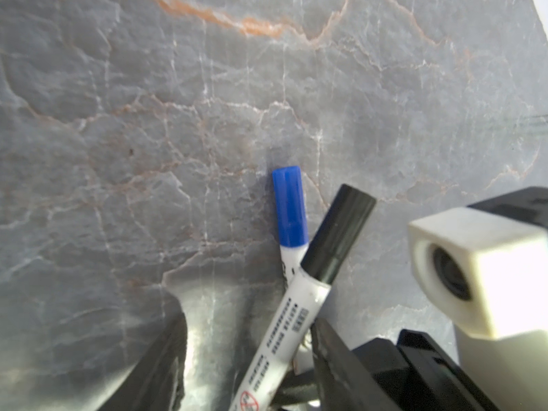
Suppose a haze effect is added that grows stronger toward the top of the picture; which of the blue-capped pen at x=289, y=206 or the white pen at x=286, y=331 looks hazier? the blue-capped pen
If the picture were mirrored top-to-bottom, would the blue-capped pen at x=289, y=206 then sit nearer the bottom edge than the white pen at x=286, y=331? yes
